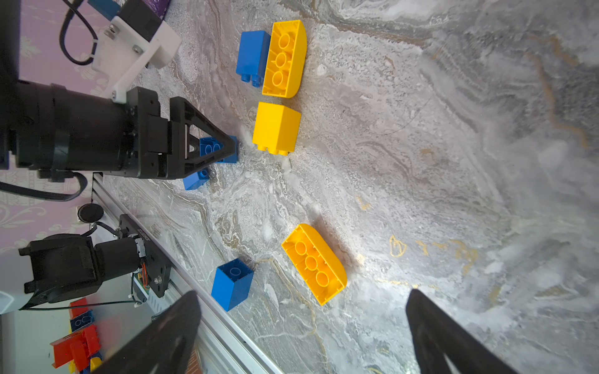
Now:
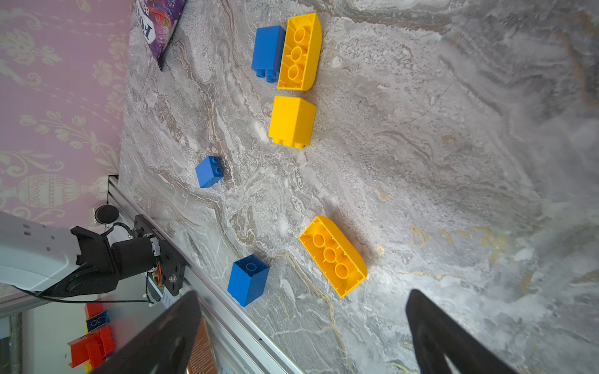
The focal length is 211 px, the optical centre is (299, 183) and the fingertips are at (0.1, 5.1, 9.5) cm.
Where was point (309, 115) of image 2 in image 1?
[293, 123]
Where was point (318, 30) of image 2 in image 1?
[303, 37]
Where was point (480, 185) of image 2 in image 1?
[455, 199]
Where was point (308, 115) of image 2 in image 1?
[291, 124]
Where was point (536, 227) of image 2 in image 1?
[505, 242]
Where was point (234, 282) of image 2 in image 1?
[217, 287]
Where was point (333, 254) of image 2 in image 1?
[314, 262]
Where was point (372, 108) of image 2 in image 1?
[355, 118]
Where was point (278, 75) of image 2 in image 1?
[263, 81]
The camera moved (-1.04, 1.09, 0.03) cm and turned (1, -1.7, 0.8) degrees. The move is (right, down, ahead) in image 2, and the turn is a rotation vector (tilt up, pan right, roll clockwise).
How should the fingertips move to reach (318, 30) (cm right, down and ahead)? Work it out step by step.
Same point in image 1: (303, 37)
Lens distortion: small
Without the rotation = (303, 37) rotated by (-1, 1.7, -0.8) degrees = (307, 42)
Shift in y = 42 - 30 = 12 px
Pixels from centre = 42 - 183 = -141 px
Depth = (focal length * move down - pixels from centre * move ahead) / shift = (211 * 1.09 - (-141) * 0.03) / 12 = (229.99 - (-4.23)) / 12 = 234.22 / 12 = 19.5 cm
Right of the camera: about 1.8 cm
Down from the camera: about -13.2 cm
Offset = (right, down, depth) - fingertips = (1.8, -13.2, 19.5) - (0.1, 5.1, 9.5) = (1.7, -18.3, 10.0) cm
Would closing now pinch that exact spot? no
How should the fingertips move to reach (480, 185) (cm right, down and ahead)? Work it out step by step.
Same point in image 1: (455, 199)
Lens distortion: small
Without the rotation = (455, 199) rotated by (-1, 1.7, -0.8) degrees = (465, 201)
Shift in y = 201 - 185 = 16 px
Pixels from centre = 201 - 183 = 18 px
Depth = (focal length * move down - pixels from centre * move ahead) / shift = (211 * 1.09 - 18 * 0.03) / 16 = (229.99 - 0.54) / 16 = 229.45 / 16 = 14.3 cm
Right of the camera = (x - centre x) * depth / focal length = (480 - 299) * 14.3 / 211 = 12.3 cm
Down from the camera = (y - centre y) * depth / focal length = (185 - 183) * 14.3 / 211 = 0.1 cm
Offset = (right, down, depth) - fingertips = (12.3, 0.1, 14.3) - (0.1, 5.1, 9.5) = (12.2, -5.0, 4.8) cm
Would closing now pinch that exact spot? no
